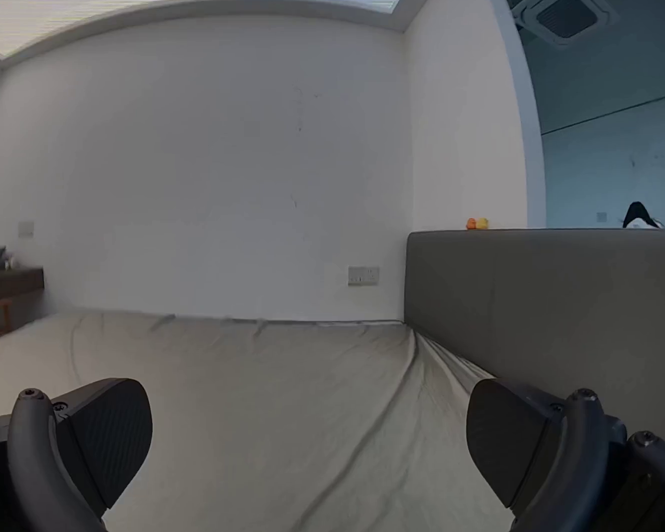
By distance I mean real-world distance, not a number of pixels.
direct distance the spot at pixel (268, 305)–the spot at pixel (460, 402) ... 3.5 feet.
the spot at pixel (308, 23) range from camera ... 4.4 feet.
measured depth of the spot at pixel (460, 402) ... 2.4 feet.
